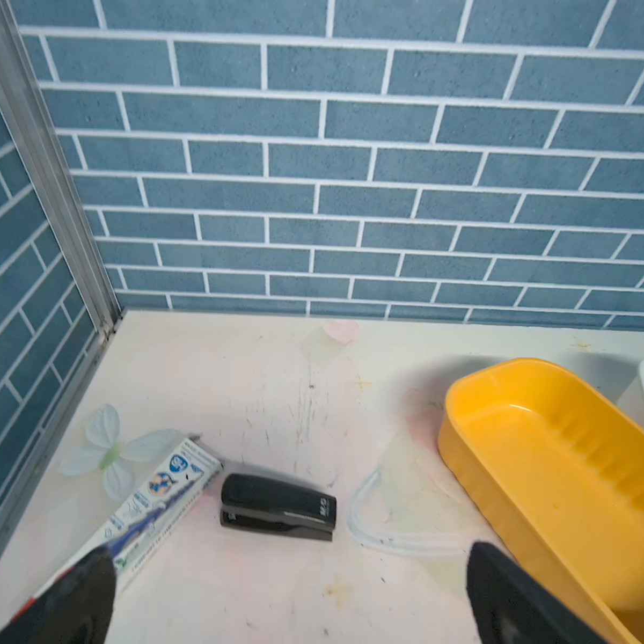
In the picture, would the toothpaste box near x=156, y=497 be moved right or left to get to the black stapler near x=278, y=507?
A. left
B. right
B
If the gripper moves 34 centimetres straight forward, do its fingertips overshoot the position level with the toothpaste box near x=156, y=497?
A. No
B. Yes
B
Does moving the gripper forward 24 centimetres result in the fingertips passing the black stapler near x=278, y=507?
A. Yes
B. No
A
